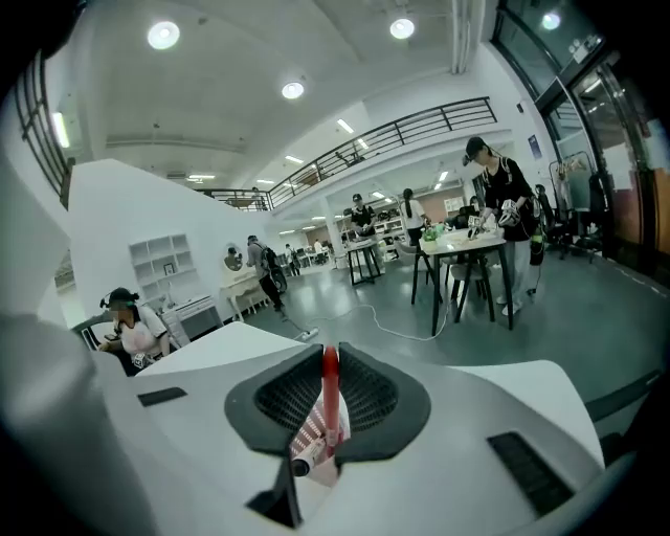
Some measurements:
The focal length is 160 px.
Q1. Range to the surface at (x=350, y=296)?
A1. ~2.71 meters

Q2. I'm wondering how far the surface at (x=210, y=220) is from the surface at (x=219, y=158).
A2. ~4.70 meters

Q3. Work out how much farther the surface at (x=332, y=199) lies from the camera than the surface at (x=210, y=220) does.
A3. ~2.40 meters

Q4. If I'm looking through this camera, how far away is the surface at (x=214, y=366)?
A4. ~0.40 meters

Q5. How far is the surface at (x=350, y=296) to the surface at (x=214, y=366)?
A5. ~2.43 meters

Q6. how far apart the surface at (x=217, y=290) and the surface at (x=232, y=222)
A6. ~1.61 meters

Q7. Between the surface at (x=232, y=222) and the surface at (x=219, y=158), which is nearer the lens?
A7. the surface at (x=232, y=222)

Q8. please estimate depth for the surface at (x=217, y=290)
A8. ~2.62 meters

